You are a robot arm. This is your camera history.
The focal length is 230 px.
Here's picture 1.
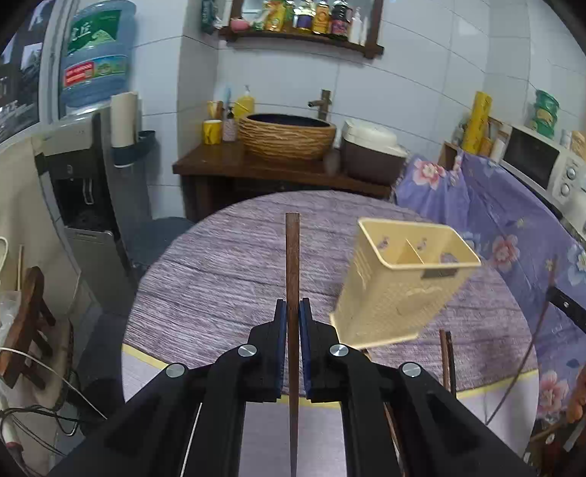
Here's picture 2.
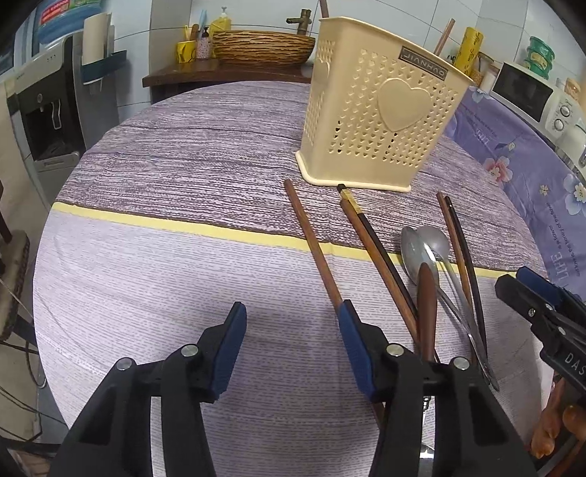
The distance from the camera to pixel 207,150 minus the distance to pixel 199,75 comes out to -0.337 metres.
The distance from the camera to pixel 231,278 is 0.143 metres.
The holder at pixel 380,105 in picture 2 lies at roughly 0.158 metres from the camera.
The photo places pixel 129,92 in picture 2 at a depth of 0.589 metres.
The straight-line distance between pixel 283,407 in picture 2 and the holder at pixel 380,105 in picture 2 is 0.218 metres.
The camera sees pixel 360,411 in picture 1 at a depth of 0.046 metres.
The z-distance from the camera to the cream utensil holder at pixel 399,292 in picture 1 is 0.201 metres.
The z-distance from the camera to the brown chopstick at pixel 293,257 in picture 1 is 0.107 metres.
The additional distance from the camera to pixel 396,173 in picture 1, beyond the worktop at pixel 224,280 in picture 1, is 0.407 metres.
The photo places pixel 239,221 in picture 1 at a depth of 0.469 metres.
